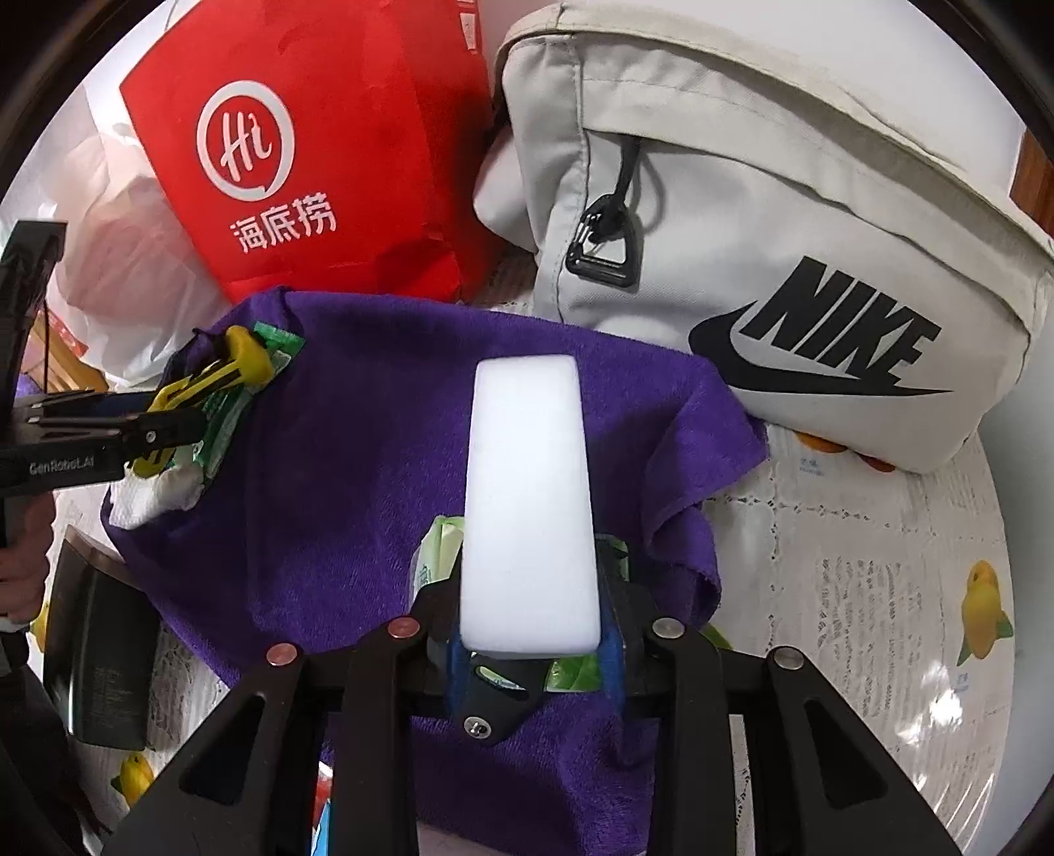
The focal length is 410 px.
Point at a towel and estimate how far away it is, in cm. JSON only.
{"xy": [346, 459], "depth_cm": 19.3}
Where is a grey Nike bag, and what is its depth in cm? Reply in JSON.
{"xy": [700, 194], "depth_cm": 11.9}
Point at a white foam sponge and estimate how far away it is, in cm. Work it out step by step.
Location: (528, 557)
Edge pixels: (465, 511), (589, 504)
Size in pixels = √((589 − 465)² + (511 − 504)²) = 124 px
Physical size ≈ 2.8 cm
Distance from the camera = focal length × physical size / size in pixels = 410 × 2.8 / 124 = 9.3 cm
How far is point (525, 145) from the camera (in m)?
0.144
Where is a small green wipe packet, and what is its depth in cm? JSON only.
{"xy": [441, 545], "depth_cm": 13.8}
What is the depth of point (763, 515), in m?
0.165
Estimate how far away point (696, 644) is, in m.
0.067
